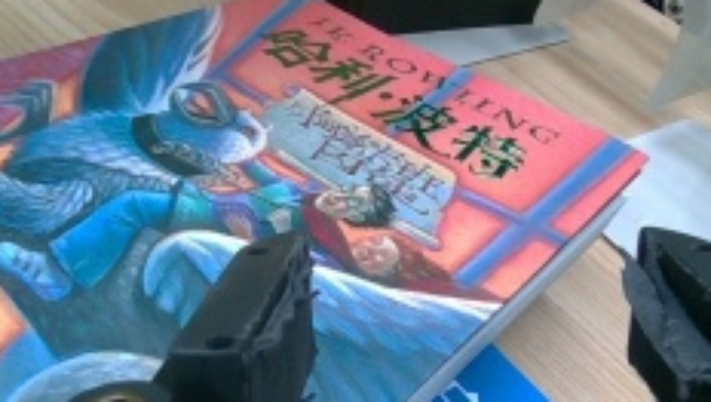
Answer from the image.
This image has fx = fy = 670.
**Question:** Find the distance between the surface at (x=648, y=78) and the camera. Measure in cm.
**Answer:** 39.9

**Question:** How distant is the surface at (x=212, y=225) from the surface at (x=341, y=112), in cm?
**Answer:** 6.6

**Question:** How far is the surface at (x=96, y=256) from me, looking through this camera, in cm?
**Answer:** 16.7

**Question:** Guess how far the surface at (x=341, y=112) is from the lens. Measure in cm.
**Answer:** 22.5

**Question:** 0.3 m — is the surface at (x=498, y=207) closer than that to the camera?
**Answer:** Yes

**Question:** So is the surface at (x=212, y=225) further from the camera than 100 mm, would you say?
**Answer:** Yes

